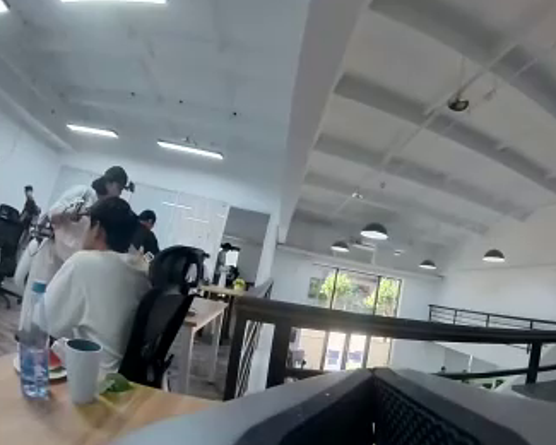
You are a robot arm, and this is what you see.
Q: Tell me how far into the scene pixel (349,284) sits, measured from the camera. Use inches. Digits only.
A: 237.0
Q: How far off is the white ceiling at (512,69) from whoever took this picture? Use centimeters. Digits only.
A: 176.2
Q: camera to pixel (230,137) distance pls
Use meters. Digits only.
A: 5.563
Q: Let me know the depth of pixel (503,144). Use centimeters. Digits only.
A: 287.4
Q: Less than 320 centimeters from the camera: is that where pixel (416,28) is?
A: Yep
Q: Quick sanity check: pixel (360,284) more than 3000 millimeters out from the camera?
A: Yep
